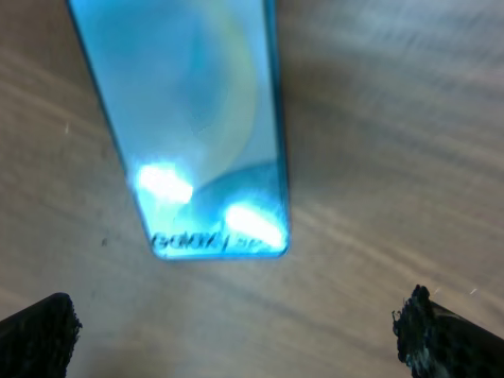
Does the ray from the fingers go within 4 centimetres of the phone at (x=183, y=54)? Nope
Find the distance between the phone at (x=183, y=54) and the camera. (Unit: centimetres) 13.1 centimetres
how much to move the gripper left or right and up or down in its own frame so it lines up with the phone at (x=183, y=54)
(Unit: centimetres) Left by 2.2 centimetres, up by 6.1 centimetres
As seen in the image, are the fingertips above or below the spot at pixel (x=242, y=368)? Above
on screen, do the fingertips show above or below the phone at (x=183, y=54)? Below
